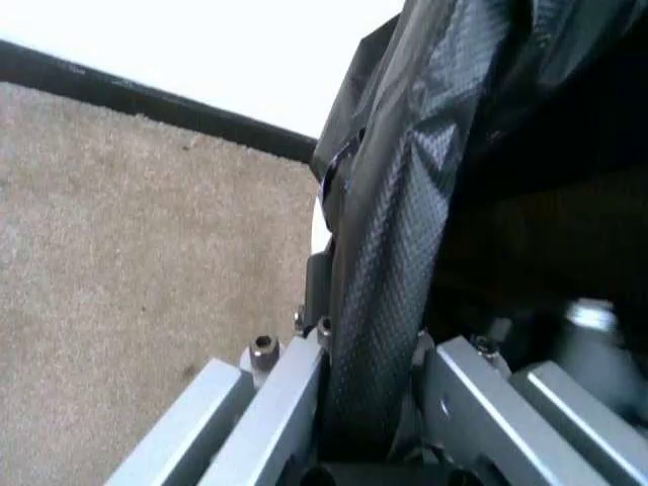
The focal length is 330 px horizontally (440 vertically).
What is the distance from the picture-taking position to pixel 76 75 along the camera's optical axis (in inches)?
18.73

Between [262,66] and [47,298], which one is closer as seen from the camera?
[47,298]

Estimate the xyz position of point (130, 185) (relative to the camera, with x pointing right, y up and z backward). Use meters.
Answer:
(-0.292, 0.068, -0.493)

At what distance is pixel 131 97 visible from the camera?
1.674 ft

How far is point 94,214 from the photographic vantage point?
1.503 feet

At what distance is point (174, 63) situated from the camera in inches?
19.10

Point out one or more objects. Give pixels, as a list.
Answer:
- light trash bin (322, 217)
- textured film (390, 263)

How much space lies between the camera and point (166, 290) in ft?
1.532

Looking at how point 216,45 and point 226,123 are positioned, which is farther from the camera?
point 226,123

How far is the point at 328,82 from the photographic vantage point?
52.9 cm

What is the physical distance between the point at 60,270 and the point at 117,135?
0.592 feet

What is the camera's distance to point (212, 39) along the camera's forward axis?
1.519ft

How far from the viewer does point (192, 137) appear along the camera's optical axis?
0.564m

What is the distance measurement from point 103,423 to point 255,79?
0.412m

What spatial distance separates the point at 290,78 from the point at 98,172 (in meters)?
0.307

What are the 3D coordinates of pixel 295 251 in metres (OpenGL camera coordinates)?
(-0.047, -0.009, -0.581)

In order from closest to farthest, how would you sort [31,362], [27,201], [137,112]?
[31,362], [27,201], [137,112]

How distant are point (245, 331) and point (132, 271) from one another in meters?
0.171
